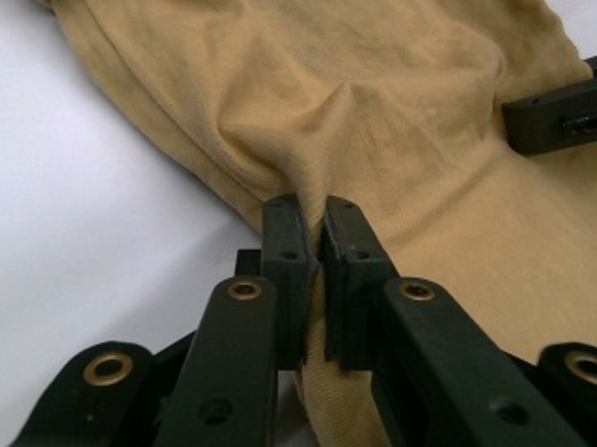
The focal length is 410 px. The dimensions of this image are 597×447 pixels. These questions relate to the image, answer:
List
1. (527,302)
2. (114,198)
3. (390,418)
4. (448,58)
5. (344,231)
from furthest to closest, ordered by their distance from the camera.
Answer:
(448,58)
(527,302)
(114,198)
(344,231)
(390,418)

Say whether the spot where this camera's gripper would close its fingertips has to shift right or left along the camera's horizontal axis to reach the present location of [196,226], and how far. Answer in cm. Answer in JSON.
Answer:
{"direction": "left", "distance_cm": 3.5}

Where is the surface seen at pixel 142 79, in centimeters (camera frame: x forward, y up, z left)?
(12.0, 4.4, 4.7)

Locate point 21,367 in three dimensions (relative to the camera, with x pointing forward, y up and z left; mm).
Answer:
(89, -33, 64)

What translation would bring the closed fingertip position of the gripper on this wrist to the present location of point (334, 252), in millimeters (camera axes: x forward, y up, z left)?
(-27, -4, -3)

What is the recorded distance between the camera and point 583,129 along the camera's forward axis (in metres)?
0.159

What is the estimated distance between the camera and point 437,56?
0.199 metres

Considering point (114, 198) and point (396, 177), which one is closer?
point (114, 198)

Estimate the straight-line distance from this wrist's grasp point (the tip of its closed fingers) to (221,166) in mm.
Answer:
33

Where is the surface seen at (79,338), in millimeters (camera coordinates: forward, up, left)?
(96, -28, 54)

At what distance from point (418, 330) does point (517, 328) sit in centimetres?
8.6

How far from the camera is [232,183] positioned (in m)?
0.117

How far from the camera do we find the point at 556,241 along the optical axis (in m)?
0.167

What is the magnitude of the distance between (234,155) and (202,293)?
3.9 centimetres

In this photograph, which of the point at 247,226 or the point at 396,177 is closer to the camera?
the point at 247,226

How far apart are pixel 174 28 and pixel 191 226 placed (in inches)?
2.77

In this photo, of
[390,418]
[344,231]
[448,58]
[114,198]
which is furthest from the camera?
[448,58]

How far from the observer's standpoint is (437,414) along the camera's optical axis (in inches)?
2.12

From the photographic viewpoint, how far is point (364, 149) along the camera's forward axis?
0.503ft

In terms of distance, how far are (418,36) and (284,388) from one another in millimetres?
185

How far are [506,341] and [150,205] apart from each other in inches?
4.56

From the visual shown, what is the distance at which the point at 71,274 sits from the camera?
0.103 m

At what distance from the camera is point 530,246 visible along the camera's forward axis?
161mm

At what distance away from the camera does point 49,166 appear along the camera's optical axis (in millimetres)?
117

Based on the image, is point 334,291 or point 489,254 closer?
point 334,291

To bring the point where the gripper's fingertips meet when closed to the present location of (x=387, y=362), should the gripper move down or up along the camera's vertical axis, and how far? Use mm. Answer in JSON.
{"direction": "down", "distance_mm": 23}

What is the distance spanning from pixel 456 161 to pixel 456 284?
5.8 cm
